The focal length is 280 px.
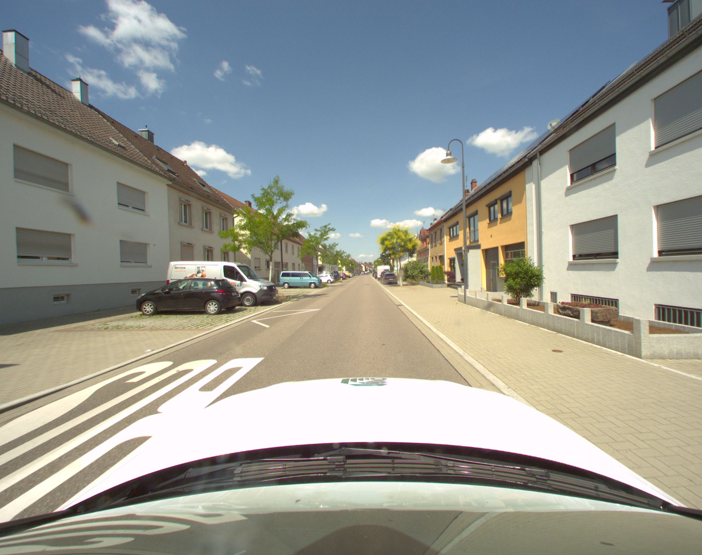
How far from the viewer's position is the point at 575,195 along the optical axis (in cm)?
1020

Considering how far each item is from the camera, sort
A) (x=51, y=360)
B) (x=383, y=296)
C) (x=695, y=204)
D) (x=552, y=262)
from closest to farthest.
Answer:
(x=51, y=360) < (x=695, y=204) < (x=552, y=262) < (x=383, y=296)

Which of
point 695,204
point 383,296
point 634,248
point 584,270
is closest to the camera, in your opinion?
point 695,204

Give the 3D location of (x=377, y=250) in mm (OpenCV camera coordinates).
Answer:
(2743, -2634, 28009)

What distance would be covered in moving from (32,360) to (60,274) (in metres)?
7.58

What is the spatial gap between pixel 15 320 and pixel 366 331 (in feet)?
39.9

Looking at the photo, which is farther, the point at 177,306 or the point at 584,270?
the point at 177,306

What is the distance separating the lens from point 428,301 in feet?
45.1

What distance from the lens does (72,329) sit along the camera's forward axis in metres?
9.56

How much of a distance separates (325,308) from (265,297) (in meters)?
3.47

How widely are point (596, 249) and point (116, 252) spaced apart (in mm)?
20436

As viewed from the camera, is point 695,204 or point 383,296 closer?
point 695,204

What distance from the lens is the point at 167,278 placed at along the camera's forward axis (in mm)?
17387

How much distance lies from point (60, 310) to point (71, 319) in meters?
0.53

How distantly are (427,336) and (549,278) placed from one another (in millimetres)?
8773

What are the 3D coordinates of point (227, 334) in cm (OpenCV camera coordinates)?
(-347, 157, 804)

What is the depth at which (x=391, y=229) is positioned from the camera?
28259 mm

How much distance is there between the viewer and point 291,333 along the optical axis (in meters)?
7.59

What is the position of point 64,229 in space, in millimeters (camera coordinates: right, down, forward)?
(-11550, -1909, 11687)

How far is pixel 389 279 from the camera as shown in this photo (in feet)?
110

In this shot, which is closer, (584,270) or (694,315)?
(694,315)

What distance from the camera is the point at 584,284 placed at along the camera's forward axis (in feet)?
32.7

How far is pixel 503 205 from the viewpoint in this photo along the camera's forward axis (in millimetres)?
16241
